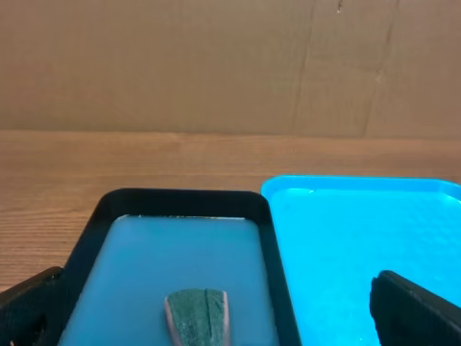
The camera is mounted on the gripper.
Prompt: Would the gripper have to move left or right to meet the turquoise tray at 417,227?
Response: right

Prompt: gripper pushed 500 mm where it points... still short of the turquoise tray at 417,227? (Y/N)
Response: N

